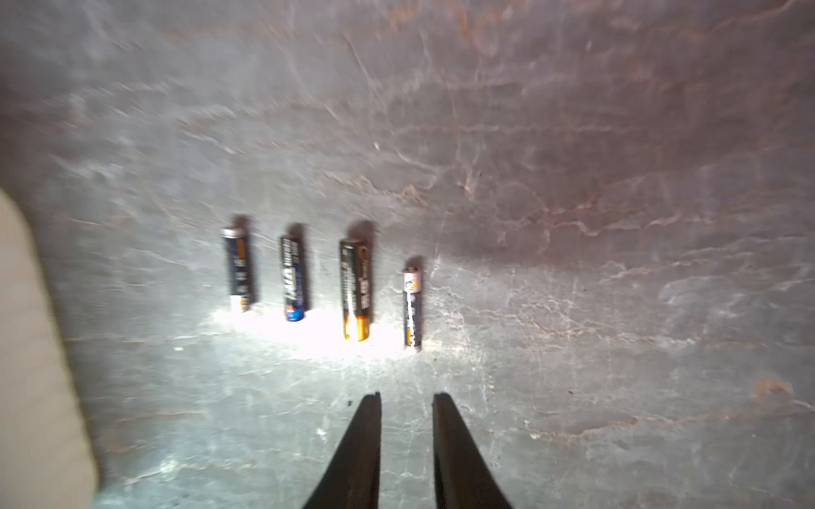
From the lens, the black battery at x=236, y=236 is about 5.6 inches away.
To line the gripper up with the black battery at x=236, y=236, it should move 3.3 inches left and 1.2 inches up.
